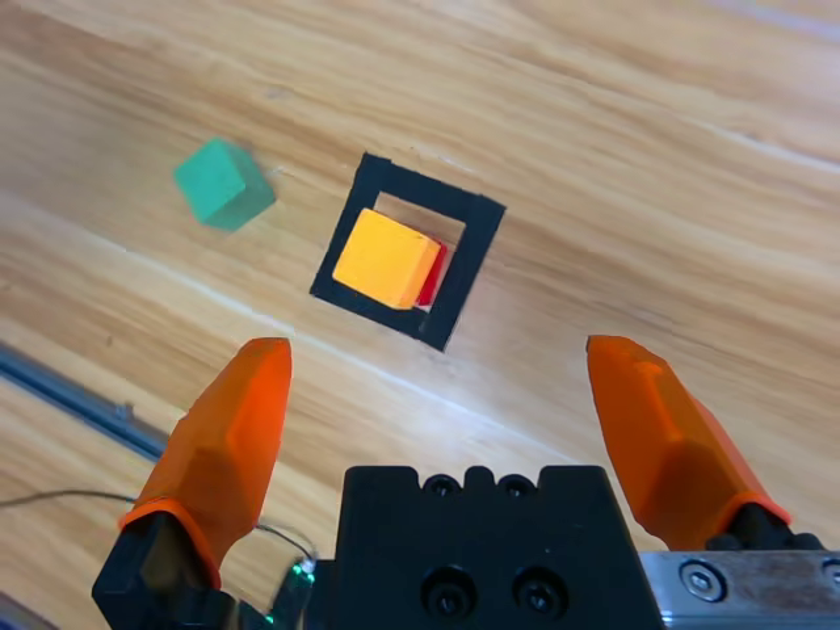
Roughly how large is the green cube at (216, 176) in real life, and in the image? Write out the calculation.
Real size ≈ 5.4 cm
Opposite edges: (197, 150), (248, 220)
Size in the image = √((248 - 197)² + (220 - 150)²) = 87 px
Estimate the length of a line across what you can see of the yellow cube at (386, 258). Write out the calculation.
Real size ≈ 3.9 cm
Opposite edges: (369, 295), (403, 225)
Size in the image = √((403 - 369)² + (295 - 225)²) = 78 px
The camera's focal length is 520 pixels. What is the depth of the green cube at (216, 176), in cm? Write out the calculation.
Distance from the camera = focal length · real size / size in the image = 520 · 5.4 / 87 = 32.3 cm
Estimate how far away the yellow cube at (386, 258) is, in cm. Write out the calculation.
Distance from the camera = focal length · real size / size in the image = 520 · 3.9 / 78 = 26.0 cm
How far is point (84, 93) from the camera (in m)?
0.389
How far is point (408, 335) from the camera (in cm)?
34.4
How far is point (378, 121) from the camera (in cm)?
34.4
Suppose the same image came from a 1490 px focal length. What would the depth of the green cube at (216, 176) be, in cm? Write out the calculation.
Distance from the camera = focal length · real size / size in the image = 1490 · 5.4 / 87 = 92.5 cm
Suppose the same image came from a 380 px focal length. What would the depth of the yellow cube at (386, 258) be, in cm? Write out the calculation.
Distance from the camera = focal length · real size / size in the image = 380 · 3.9 / 78 = 19.0 cm
